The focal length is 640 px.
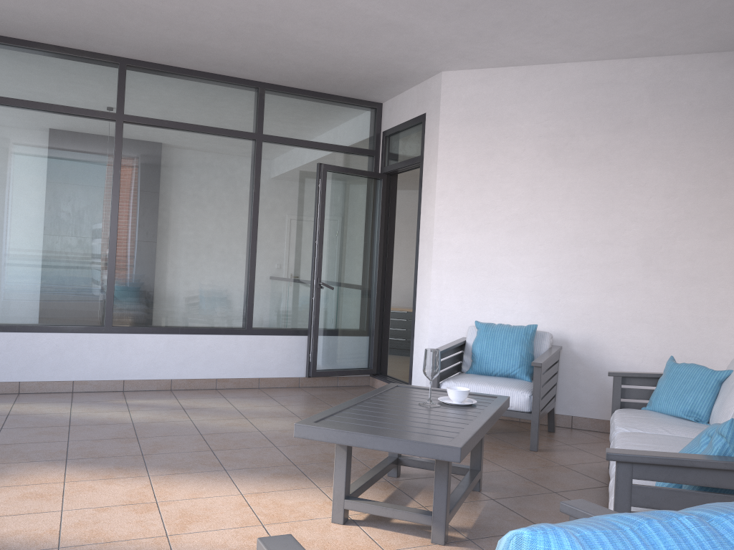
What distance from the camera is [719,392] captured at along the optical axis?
344 centimetres

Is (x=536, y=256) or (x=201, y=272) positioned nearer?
(x=536, y=256)

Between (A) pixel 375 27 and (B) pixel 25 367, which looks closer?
(A) pixel 375 27

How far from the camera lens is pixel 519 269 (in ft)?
17.0

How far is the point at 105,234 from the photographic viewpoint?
217 inches

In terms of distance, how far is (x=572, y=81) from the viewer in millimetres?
5058

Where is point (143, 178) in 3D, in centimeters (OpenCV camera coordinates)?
(-197, -85, 562)

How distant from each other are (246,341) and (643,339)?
3.43 metres

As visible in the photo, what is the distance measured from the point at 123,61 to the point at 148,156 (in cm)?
83

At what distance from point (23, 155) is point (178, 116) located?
1.31 meters

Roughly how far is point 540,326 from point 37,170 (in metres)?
4.33

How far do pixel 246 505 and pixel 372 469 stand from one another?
0.67 metres

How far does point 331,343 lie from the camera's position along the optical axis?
610cm

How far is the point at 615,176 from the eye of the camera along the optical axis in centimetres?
493

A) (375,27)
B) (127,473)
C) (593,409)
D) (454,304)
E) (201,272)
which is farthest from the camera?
(201,272)

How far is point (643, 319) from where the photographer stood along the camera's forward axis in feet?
15.8

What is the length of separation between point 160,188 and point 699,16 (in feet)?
14.4

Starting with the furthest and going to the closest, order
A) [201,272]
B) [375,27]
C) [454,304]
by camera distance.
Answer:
[201,272], [454,304], [375,27]

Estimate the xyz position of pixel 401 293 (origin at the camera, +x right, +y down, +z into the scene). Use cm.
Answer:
(57, 32, 1061)

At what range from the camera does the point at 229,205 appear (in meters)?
5.94

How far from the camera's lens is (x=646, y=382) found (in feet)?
12.7

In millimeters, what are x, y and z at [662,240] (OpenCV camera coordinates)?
(2231, -262, 4797)

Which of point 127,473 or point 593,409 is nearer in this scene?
point 127,473
